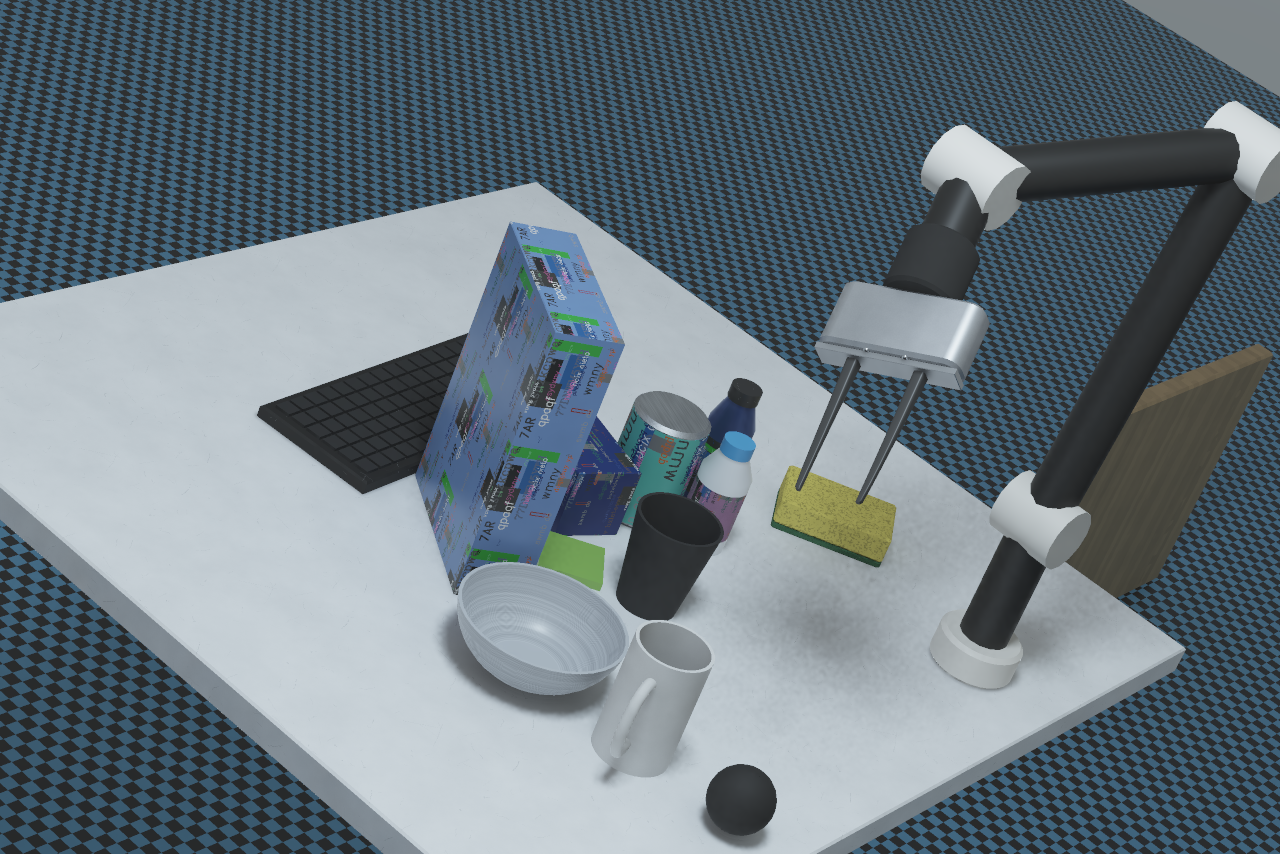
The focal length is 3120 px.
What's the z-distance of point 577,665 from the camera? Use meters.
2.60
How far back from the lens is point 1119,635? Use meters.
2.98
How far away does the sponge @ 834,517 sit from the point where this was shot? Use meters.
2.91
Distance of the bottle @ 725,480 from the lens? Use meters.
2.80
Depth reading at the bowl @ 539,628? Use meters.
2.62
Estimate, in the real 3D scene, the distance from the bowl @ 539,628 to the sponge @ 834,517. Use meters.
0.40
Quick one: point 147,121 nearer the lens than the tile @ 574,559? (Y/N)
N
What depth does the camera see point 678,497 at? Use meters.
2.72
